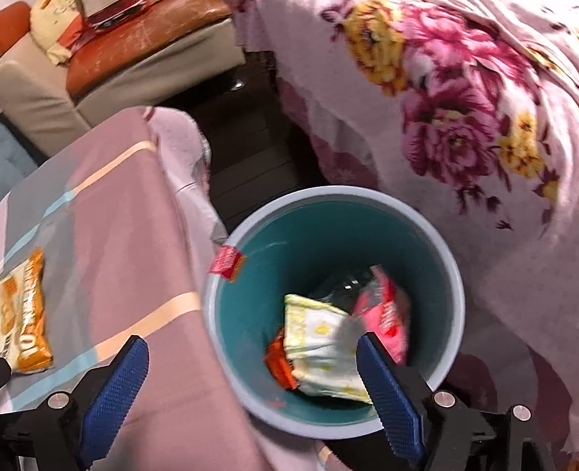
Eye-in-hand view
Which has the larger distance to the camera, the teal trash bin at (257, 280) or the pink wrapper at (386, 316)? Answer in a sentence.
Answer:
Ranking the teal trash bin at (257, 280) and the pink wrapper at (386, 316) by depth, the farther comes out as the teal trash bin.
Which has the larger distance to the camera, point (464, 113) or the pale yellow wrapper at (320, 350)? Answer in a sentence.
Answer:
Ranking point (464, 113) and the pale yellow wrapper at (320, 350) by depth, the farther comes out as the pale yellow wrapper at (320, 350).
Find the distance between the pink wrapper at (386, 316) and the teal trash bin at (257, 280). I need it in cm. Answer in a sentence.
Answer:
distance from the pink wrapper at (386, 316) to the teal trash bin at (257, 280) is roughly 15.0 centimeters
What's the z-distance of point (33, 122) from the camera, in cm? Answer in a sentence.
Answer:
The depth of point (33, 122) is 74.8 centimeters.
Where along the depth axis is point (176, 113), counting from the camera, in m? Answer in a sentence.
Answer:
Point (176, 113) is at a depth of 0.476 meters.
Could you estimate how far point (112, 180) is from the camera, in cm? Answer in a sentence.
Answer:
Seen from the camera, point (112, 180) lies at a depth of 29.2 centimeters.
